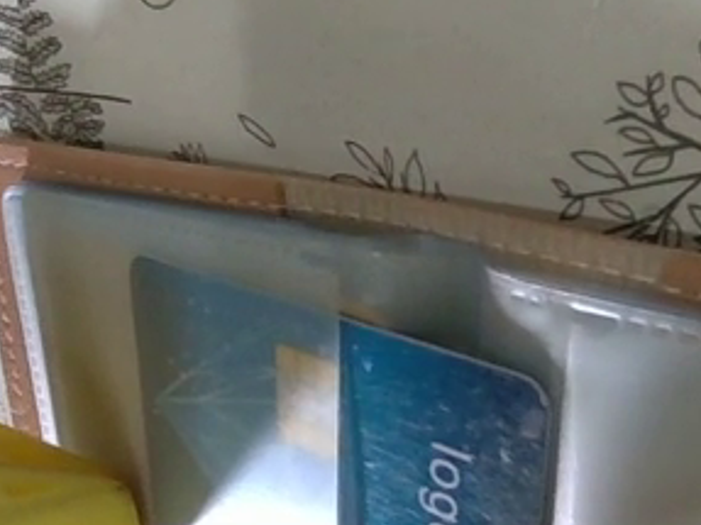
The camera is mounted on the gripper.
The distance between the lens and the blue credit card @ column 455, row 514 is 8.8 cm.
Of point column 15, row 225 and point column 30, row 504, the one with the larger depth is point column 15, row 225.
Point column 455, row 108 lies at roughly 8.9 cm from the camera.
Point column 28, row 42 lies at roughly 12.9 cm from the camera.
